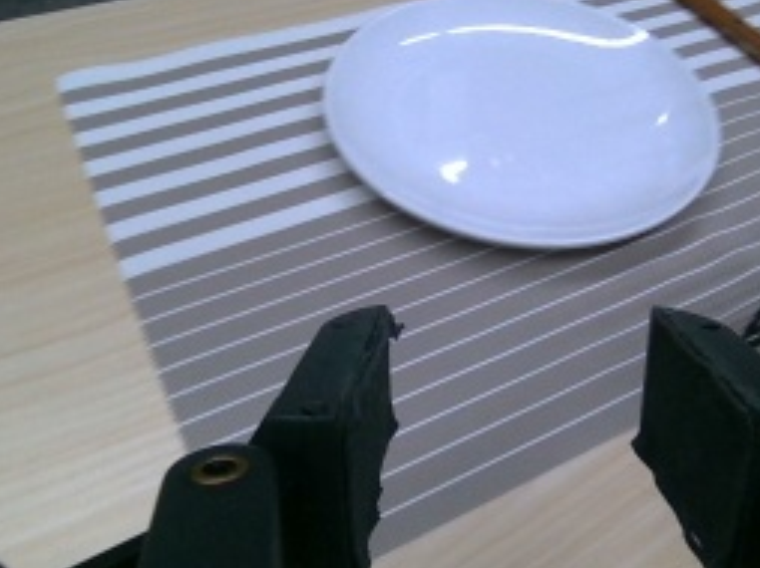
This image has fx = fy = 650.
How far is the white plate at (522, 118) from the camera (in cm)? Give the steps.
Physical size ≈ 19.7 cm
Edge pixels: (328, 85), (716, 156)
Size in pixels = √((716 − 328)² + (156 − 85)²) = 394 px
Depth = focal length × physical size / size in pixels = 650 × 19.7 / 394 = 32.5 cm
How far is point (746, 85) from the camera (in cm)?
38.5
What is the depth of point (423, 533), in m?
0.222
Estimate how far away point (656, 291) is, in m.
0.289
